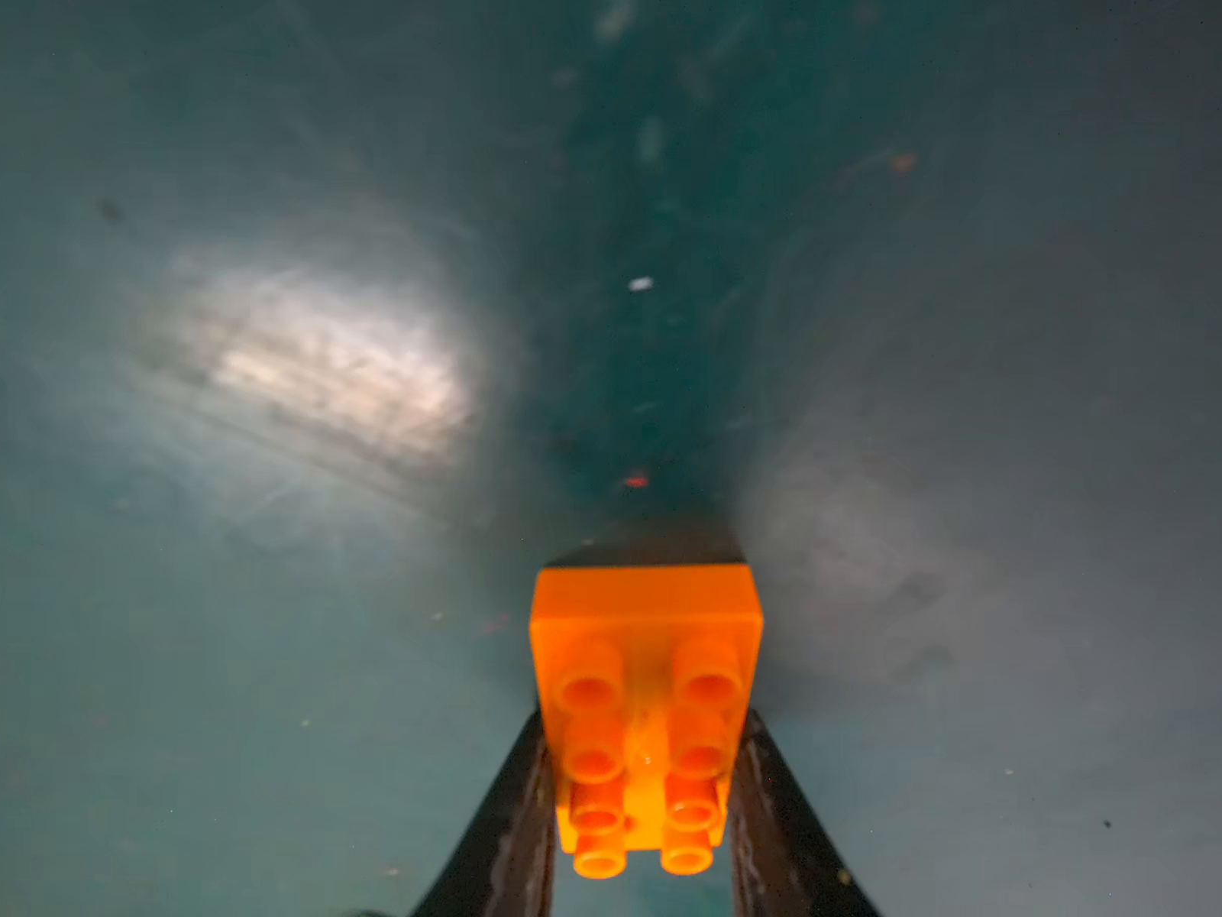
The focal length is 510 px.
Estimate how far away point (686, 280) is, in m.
0.060
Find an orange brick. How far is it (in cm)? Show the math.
Pixel: (645, 638)
Opposite edges: (544, 724), (743, 719)
Size in the image = √((743 - 544)² + (724 - 719)²) = 199 px
Physical size ≈ 3.0 cm
Distance = focal length × physical size / size in the image = 510 × 3.0 / 199 = 7.7 cm
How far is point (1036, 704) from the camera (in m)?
0.105
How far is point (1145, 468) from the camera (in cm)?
7.8
